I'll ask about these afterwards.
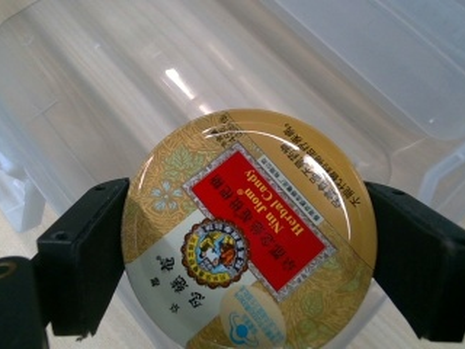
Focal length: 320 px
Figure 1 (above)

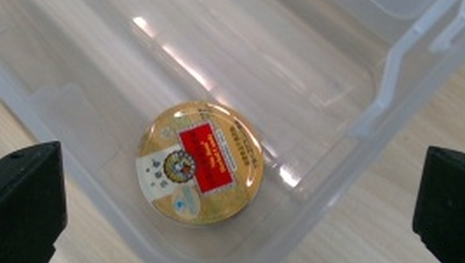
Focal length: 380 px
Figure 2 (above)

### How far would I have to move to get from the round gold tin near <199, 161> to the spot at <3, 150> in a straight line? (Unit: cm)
12.6

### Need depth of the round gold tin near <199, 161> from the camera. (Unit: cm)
20.5

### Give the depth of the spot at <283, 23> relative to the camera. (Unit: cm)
27.5

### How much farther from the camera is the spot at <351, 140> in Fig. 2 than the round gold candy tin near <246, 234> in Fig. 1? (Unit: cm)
17.1

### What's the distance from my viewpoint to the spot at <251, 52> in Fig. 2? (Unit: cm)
26.4

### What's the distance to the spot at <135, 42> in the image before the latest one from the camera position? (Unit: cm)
25.6

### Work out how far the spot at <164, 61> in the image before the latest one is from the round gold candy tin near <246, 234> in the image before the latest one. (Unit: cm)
21.1

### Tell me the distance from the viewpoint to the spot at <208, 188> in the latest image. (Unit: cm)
20.3

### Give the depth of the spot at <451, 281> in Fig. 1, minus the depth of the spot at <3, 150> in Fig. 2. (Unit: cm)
-15.7

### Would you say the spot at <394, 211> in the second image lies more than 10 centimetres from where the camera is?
Yes

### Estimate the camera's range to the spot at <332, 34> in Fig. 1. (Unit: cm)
27.1

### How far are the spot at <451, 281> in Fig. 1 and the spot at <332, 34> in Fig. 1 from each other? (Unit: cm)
25.1

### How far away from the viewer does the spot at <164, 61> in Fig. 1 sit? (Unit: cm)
25.3

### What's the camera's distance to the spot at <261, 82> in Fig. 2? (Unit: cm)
25.8

